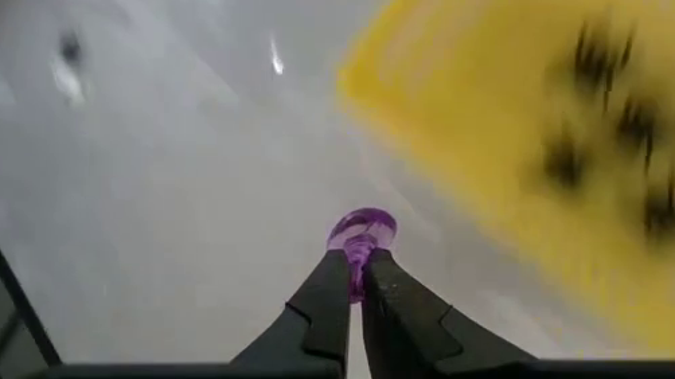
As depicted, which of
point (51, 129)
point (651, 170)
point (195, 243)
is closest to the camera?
point (651, 170)

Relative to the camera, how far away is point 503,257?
197 millimetres

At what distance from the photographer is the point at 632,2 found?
0.578 feet

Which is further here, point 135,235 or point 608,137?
point 135,235

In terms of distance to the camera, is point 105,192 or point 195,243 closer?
point 195,243

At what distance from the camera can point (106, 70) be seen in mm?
325

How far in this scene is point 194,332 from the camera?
0.275 metres

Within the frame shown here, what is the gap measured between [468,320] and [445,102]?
0.498 ft

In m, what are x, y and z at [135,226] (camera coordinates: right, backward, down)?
(-0.143, -0.304, 0.026)

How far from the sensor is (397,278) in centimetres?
8.9

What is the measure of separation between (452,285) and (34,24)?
0.403 metres

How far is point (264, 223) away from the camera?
0.255 meters

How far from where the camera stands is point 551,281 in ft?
0.615

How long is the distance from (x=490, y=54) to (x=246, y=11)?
0.489ft

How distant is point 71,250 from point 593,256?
1.148ft

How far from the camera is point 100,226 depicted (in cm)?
32.1

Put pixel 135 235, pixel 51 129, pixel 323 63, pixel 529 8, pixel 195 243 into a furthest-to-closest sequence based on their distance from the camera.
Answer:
pixel 51 129 → pixel 135 235 → pixel 195 243 → pixel 323 63 → pixel 529 8

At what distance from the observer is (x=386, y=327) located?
0.264 ft

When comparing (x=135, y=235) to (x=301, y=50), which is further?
(x=135, y=235)

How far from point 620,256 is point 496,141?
0.217 ft

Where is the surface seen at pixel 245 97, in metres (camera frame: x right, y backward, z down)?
(-0.056, -0.265, -0.055)

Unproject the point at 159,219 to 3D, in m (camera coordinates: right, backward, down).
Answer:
(-0.121, -0.293, 0.021)

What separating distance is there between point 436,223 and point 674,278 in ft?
0.302
